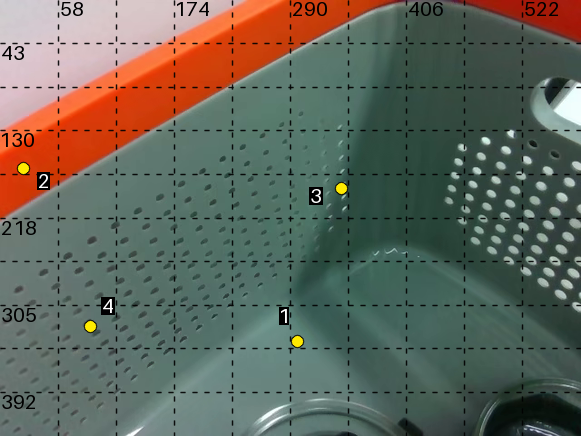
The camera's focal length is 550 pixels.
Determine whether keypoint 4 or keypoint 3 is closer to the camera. keypoint 4
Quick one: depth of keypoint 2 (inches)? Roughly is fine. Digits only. 7
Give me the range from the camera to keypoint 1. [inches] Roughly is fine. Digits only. 13
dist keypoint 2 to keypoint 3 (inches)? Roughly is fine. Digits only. 6
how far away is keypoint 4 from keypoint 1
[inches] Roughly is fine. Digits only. 5
